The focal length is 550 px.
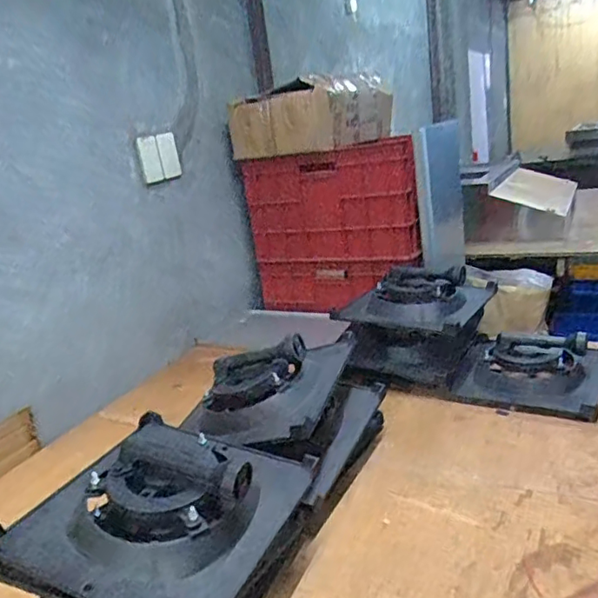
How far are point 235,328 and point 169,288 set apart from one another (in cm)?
26.6

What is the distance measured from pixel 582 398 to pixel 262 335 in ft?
3.08

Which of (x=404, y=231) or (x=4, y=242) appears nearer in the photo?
(x=4, y=242)

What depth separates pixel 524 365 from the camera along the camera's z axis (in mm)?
1157

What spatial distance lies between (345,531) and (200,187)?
3.728ft

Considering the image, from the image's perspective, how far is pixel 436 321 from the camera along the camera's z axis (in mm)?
1218

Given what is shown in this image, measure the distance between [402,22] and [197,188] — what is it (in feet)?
5.24

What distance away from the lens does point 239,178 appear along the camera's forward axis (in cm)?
173.5

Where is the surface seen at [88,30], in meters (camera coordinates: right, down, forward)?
(-0.472, -0.600, 1.241)

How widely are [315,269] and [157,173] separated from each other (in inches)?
22.02

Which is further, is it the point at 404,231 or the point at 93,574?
the point at 404,231

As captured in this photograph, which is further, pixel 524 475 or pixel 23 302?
pixel 23 302

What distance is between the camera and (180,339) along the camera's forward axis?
1558mm

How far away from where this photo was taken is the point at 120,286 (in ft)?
4.65

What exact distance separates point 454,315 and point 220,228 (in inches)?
32.02

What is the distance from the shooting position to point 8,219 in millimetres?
1126

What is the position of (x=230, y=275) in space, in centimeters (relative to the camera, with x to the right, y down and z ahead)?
(-21.7, -7.6, 176.0)

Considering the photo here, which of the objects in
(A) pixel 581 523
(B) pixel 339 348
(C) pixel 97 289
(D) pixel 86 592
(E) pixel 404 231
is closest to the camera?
(D) pixel 86 592

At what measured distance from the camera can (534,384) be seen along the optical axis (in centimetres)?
116.6

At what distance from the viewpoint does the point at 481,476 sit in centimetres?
91.1

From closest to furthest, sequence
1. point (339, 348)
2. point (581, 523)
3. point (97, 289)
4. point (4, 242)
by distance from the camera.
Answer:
point (581, 523), point (339, 348), point (4, 242), point (97, 289)

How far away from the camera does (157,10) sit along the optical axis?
1.42m

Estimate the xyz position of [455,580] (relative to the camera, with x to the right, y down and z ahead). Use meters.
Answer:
(0.203, 0.366, 0.721)
